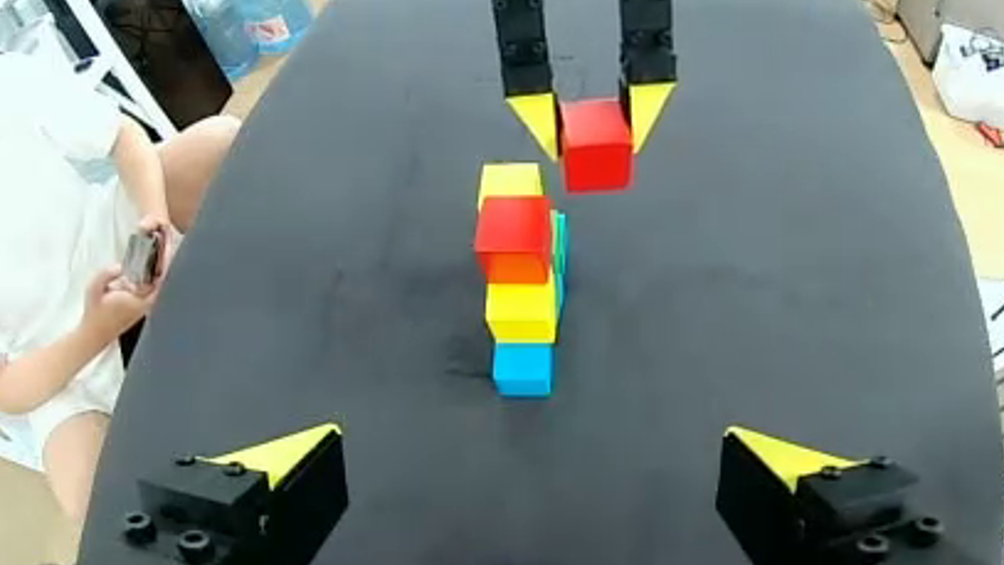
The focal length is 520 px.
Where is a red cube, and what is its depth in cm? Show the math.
Position in the image: (595, 134)
Edge pixels: (596, 99), (596, 191)
Span in the image = 191 - 99 = 92 px
True span ~ 4.2 cm
Depth = focal length * true span / span in the image = 520 * 4.2 / 92 = 23.7 cm
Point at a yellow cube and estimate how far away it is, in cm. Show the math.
Position in the image: (519, 309)
Edge pixels: (487, 308), (556, 308)
Span in the image = 556 - 487 = 69 px
True span ~ 3.2 cm
Depth = focal length * true span / span in the image = 520 * 3.2 / 69 = 24.1 cm
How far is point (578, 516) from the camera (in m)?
0.261
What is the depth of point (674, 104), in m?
0.422
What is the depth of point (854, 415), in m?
0.268
